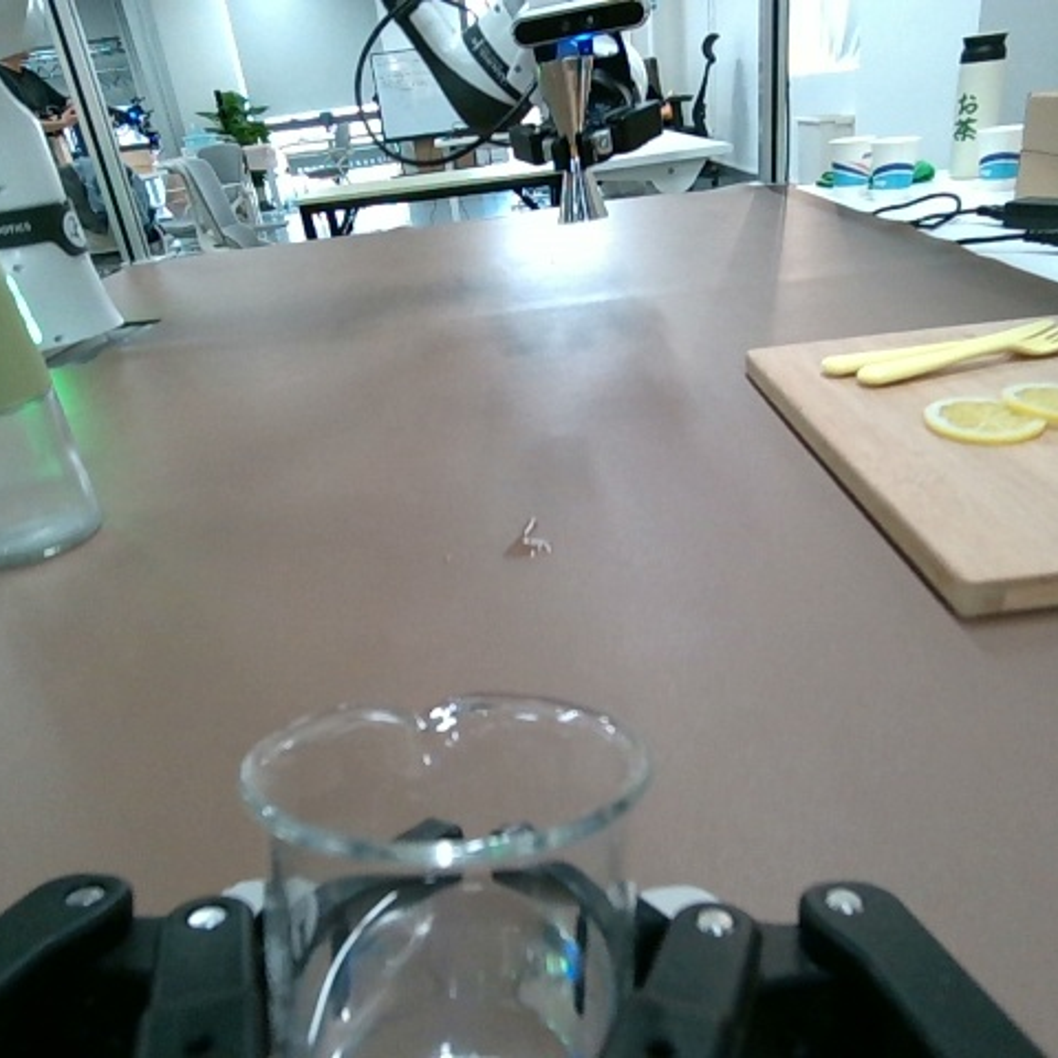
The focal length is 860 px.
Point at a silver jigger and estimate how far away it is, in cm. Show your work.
Position in the image: (565, 78)
Endpoints: (564, 58), (580, 221)
Span in pixels = √((580 − 564)² + (221 − 58)²) = 164 px
True span ≈ 13.2 cm
Depth = focal length × true span / span in pixels = 860 × 13.2 / 164 = 69.2 cm
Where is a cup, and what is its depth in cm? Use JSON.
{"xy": [452, 898], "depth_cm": 10.0}
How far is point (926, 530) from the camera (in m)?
0.360
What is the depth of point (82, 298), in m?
0.926
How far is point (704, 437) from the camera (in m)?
0.524
